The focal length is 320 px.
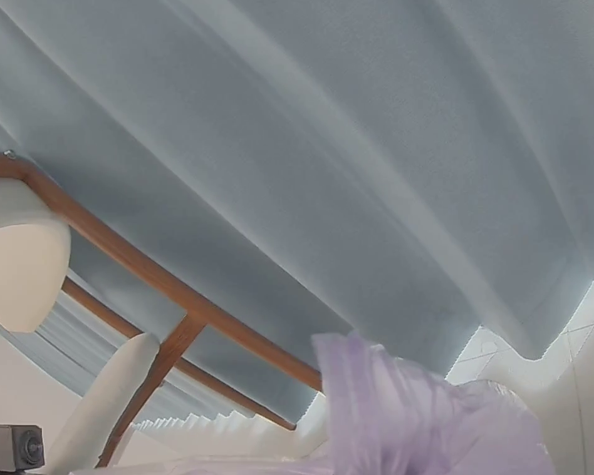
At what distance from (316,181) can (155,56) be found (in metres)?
0.231

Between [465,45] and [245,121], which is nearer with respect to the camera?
[465,45]

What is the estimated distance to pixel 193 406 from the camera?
3.569 feet

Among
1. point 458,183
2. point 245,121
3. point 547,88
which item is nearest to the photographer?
point 547,88

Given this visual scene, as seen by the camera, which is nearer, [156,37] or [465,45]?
[465,45]

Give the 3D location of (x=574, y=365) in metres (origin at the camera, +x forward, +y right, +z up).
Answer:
(0.286, 0.343, -0.152)

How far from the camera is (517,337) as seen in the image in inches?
13.41

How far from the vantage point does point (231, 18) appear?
10.20 inches

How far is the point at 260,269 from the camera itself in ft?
1.593

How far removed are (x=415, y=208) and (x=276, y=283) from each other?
0.253 m

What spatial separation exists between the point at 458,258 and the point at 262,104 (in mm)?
270

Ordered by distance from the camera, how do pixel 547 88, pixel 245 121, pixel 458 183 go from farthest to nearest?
pixel 245 121
pixel 458 183
pixel 547 88

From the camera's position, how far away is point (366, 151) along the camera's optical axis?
11.30 inches

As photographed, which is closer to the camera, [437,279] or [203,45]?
[203,45]

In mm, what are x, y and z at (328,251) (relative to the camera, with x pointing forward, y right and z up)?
(410, 39, -17)

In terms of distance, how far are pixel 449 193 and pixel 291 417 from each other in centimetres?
65.1

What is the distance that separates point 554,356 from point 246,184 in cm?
45.3

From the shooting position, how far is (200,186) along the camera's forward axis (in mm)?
388

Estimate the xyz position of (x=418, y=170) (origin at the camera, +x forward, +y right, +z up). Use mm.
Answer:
(286, 109, 65)

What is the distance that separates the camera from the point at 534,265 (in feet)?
1.014

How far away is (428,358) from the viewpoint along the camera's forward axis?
0.456m

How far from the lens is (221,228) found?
1.561 feet

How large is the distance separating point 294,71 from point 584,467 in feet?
1.598
